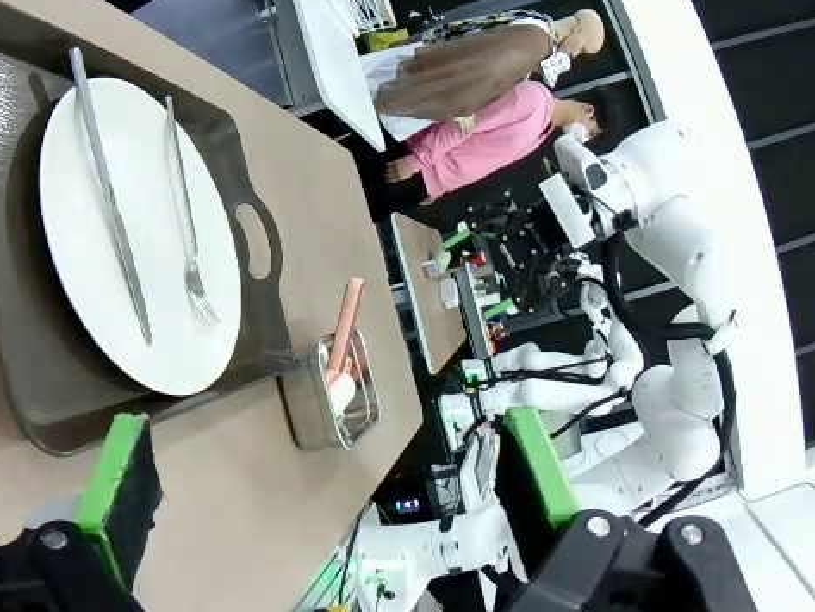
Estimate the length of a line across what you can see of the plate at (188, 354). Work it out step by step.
Actual size ≈ 21.0 cm
Edges: (99, 137), (201, 390)
Size in the image = √((201 − 99)² + (390 − 137)²) = 273 px
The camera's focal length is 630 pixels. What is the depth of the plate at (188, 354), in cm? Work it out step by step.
Depth = focal length × actual size / size in the image = 630 × 21.0 / 273 = 48.5 cm
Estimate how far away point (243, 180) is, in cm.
68.3
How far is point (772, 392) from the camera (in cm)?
368.8
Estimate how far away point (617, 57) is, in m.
4.43
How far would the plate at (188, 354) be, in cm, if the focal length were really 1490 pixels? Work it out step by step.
Depth = focal length × actual size / size in the image = 1490 × 21.0 / 273 = 114.6 cm
